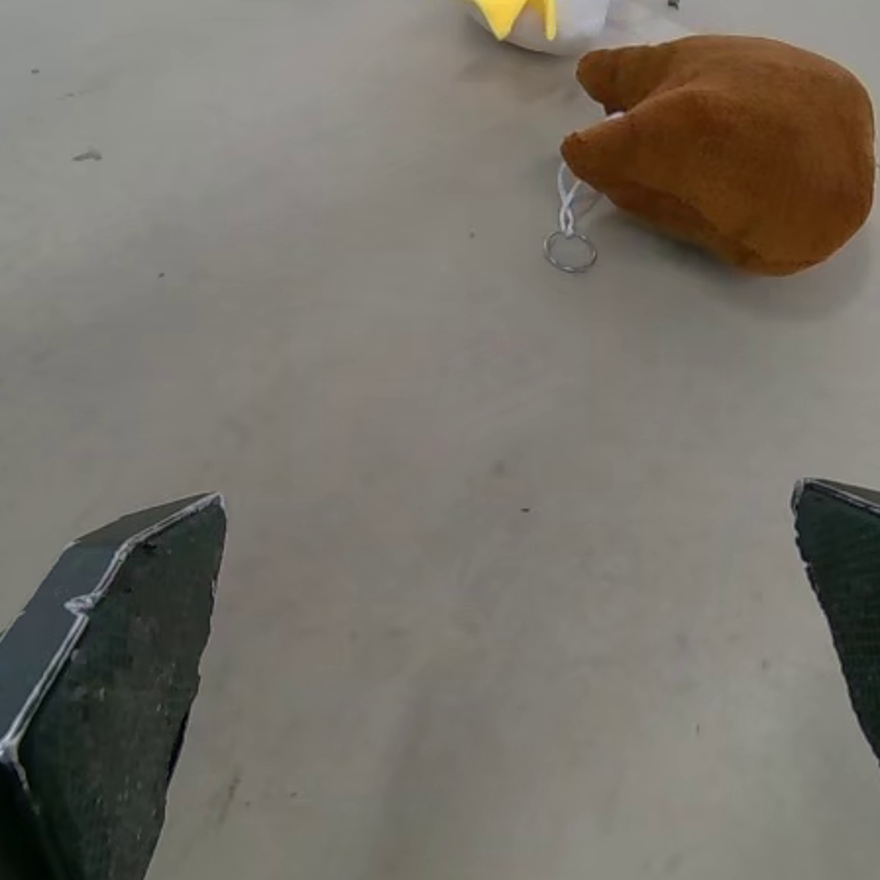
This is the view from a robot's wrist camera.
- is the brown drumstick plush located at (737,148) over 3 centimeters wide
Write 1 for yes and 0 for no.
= 1
